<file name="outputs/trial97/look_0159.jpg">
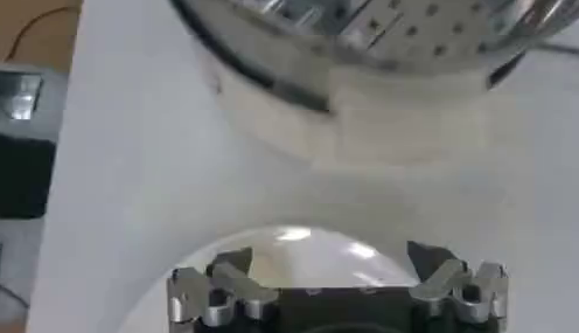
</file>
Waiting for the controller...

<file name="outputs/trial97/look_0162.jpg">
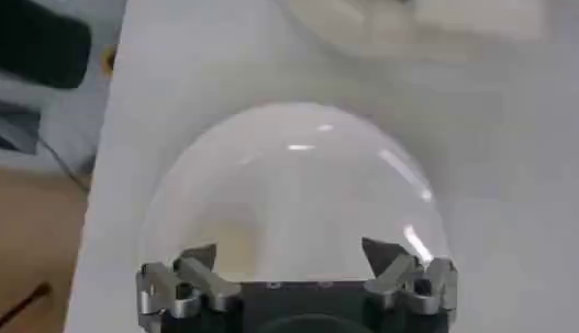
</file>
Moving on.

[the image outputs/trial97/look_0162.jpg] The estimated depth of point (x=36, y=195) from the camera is 102.9 cm.
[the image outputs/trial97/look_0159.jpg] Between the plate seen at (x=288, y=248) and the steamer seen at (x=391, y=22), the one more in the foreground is the steamer.
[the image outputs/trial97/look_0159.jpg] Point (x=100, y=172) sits 37.0 cm from the camera.
